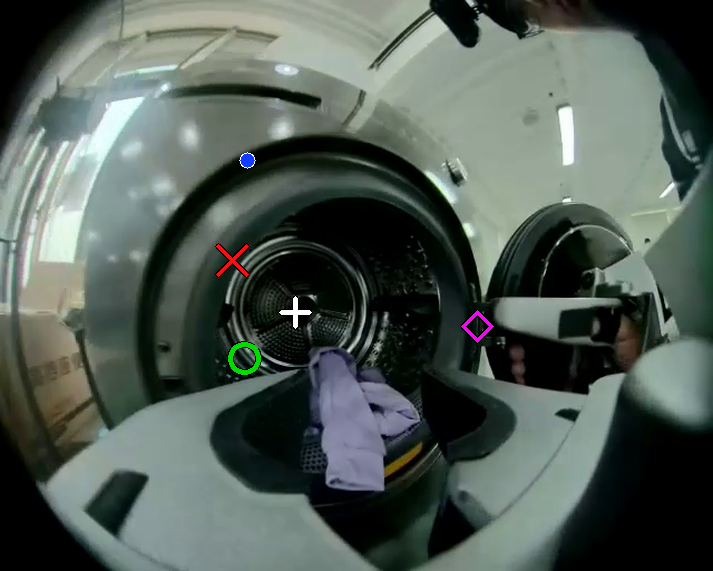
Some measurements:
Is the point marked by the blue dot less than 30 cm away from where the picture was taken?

Yes

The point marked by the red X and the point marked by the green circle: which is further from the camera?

The point marked by the green circle lies farther out.

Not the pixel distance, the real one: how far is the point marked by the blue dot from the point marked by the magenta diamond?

approx 41.6 cm

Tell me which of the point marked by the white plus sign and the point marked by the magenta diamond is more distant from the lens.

The point marked by the white plus sign.

